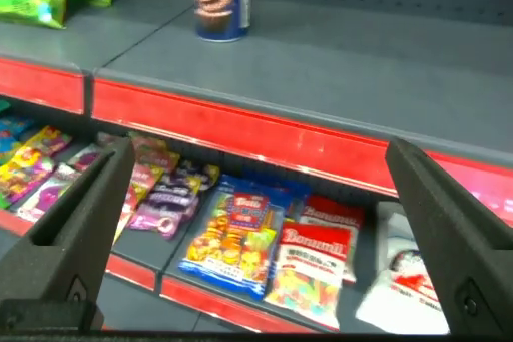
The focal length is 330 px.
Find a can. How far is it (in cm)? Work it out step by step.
Pixel: (218, 5)
Edge pixels: (194, 11), (249, 11)
Span in pixels = 249 - 194 = 55 px
Real span ≈ 6.2 cm
Distance = focal length × real span / span in pixels = 330 × 6.2 / 55 = 37.2 cm
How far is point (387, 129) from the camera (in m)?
0.250
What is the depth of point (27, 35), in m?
0.399
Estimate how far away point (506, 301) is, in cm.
6.5
